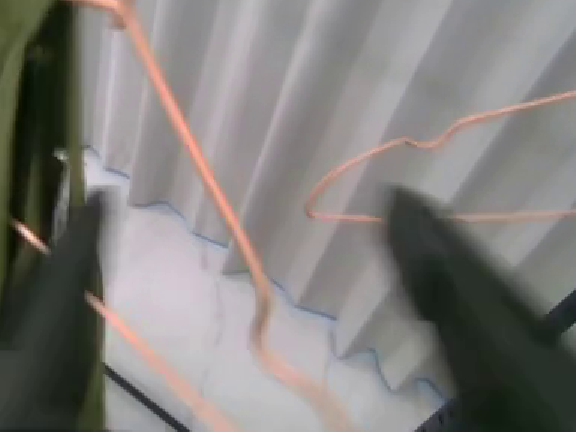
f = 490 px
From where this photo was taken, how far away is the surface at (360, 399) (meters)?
1.391 meters, roughly.
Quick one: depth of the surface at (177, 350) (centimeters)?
About 129.2 centimeters.
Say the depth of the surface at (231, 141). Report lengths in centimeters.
It's about 140.1 centimeters away.
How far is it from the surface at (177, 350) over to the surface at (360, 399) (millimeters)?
526 millimeters
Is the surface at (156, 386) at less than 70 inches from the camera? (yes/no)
yes
